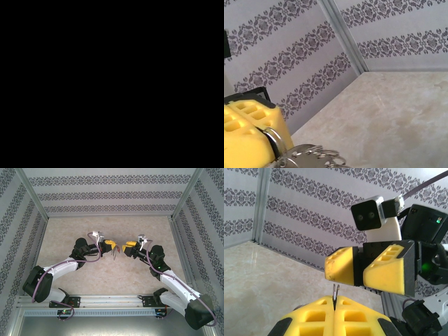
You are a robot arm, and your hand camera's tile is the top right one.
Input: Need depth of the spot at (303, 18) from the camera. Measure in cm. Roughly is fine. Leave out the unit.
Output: 84
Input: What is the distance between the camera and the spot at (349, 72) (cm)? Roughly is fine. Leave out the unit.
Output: 96
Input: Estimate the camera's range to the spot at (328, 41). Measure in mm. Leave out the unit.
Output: 902
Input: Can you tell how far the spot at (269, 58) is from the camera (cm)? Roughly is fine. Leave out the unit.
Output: 78
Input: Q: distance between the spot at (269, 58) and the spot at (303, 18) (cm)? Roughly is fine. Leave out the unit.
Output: 18
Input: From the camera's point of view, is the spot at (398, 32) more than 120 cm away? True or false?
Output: false
